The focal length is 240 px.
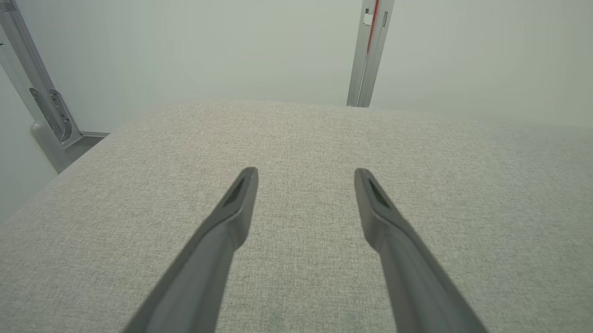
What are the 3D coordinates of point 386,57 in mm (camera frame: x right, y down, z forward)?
(248, -300, 652)

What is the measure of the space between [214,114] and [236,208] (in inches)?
13.58

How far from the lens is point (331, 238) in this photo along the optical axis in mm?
206

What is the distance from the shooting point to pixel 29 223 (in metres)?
0.22

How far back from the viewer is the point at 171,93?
76.5 cm

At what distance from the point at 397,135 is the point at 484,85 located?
0.54m

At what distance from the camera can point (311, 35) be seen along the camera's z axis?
63.8cm

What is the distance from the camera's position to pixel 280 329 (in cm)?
15.6

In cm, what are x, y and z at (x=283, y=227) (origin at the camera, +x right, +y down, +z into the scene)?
(-1.1, 5.3, 21.3)

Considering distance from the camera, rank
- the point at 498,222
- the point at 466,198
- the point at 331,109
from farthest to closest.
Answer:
the point at 331,109
the point at 466,198
the point at 498,222

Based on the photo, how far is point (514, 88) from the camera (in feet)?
2.16

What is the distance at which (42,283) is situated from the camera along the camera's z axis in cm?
17.2

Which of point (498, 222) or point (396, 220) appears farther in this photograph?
point (498, 222)

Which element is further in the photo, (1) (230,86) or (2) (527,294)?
(1) (230,86)

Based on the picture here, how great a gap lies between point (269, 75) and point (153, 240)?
609 mm

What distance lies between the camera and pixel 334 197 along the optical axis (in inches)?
9.51

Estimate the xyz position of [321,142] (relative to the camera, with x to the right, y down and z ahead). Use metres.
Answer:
(0.034, -0.033, 0.319)

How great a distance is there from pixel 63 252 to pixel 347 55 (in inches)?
27.11

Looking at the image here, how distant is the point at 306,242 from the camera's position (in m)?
0.20

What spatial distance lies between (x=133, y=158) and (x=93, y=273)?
0.502 feet

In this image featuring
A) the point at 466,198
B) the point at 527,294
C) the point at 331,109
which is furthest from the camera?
the point at 331,109

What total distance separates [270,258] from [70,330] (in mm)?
138

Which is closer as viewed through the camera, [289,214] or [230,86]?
[289,214]
